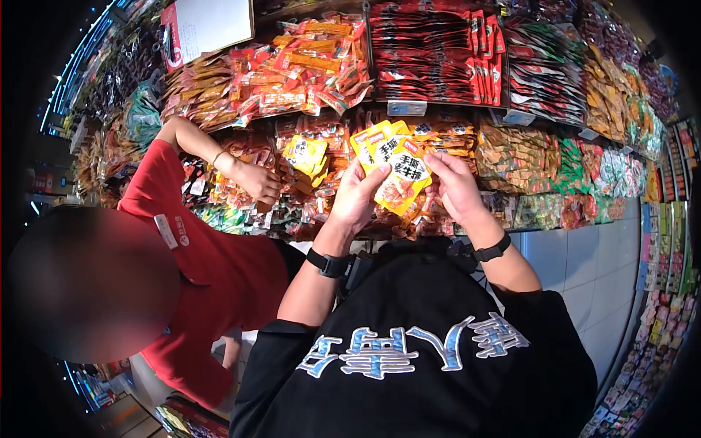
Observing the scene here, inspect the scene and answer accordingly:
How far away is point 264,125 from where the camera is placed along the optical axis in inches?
22.40

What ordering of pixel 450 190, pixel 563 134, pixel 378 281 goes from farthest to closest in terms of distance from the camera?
pixel 563 134 > pixel 378 281 > pixel 450 190

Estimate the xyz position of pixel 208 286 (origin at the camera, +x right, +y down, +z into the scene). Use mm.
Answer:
(-337, 148, 382)

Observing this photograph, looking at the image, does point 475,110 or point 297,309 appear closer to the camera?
point 297,309

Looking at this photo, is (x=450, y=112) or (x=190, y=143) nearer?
(x=190, y=143)

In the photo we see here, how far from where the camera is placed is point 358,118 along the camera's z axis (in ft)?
1.816

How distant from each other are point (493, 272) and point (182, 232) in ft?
2.014

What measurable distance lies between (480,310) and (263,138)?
2.240 ft

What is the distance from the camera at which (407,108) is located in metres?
0.423

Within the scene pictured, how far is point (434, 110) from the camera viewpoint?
0.572m

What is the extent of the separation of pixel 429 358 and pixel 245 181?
19.01 inches

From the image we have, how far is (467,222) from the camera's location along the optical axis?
337 millimetres

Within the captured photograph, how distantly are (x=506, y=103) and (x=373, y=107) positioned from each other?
0.347m

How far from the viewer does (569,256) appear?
4.673 ft

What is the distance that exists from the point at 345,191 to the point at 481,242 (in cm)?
23.7

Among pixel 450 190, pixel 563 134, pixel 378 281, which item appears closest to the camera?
pixel 450 190

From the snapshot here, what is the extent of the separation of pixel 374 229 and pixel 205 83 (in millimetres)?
737

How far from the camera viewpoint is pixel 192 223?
0.408 m

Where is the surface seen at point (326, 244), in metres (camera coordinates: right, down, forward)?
(-0.060, 0.042, 0.349)

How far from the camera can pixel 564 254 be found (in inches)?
62.68

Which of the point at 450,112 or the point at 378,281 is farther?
the point at 450,112

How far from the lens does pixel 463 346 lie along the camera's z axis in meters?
0.201

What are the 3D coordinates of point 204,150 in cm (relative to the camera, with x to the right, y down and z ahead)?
(-36.8, -15.3, 40.1)
